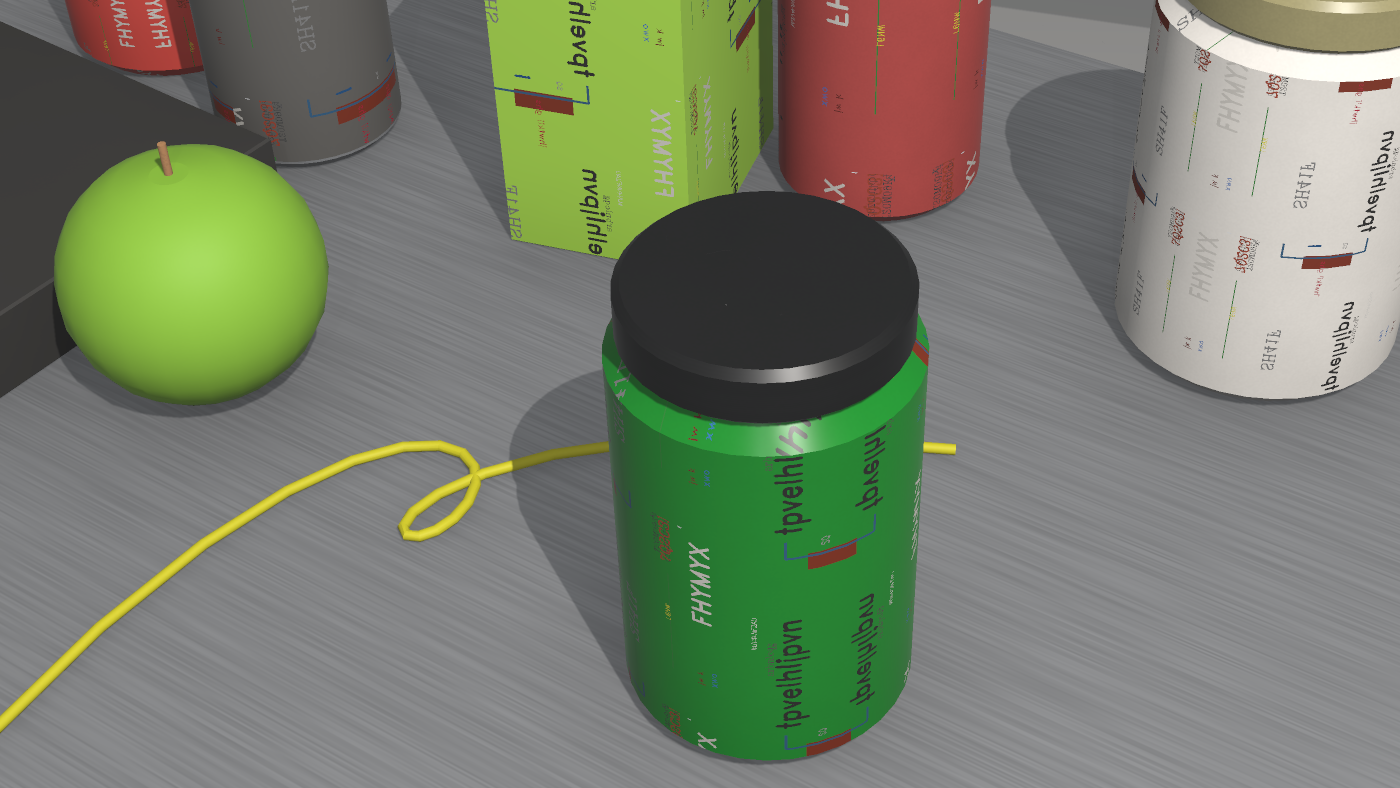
### How far is the jar @ 766,469 from me, looking through this camera?
A) 8.0 inches
B) 35.4 inches
C) 16.9 inches
D) 74.3 inches
C

### How far is the point at 599,418 from me, looking through this camera?
A) 12.7 inches
B) 23.6 inches
B

### How far is the point at 1047,367 from me, looking through this camera?
A) 42.6 inches
B) 13.6 inches
C) 24.0 inches
C

### How far is the point at 359,94 from me, looking through this camera?
A) 6.1 inches
B) 12.9 inches
C) 27.2 inches
D) 2.9 inches
C

### How far is the point at 806,266 from me, looking through this camera?
A) 32.3 inches
B) 17.4 inches
B

### How far is the point at 241,466 from me, looking through this camera?
A) 32.6 inches
B) 23.1 inches
C) 16.4 inches
B

### what depth is the point at 1347,333 at
A) 46.8 inches
B) 11.0 inches
C) 22.6 inches
C

### Give me the depth of the point at 1217,357.
A) 16.3 inches
B) 8.2 inches
C) 23.0 inches
D) 11.5 inches
C

